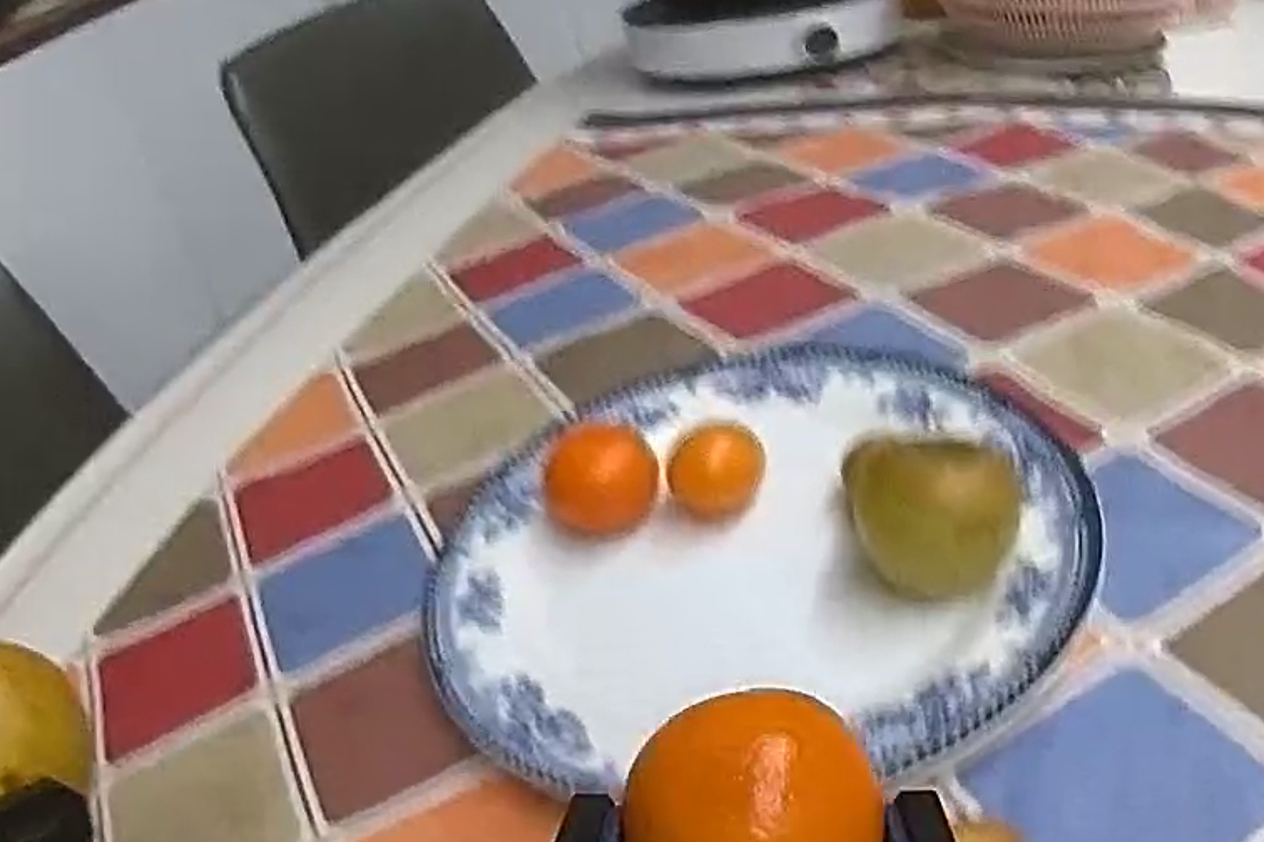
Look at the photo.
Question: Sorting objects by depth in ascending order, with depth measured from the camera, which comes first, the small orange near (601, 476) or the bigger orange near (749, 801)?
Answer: the bigger orange

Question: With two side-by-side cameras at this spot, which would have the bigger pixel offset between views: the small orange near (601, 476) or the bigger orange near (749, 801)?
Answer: the bigger orange

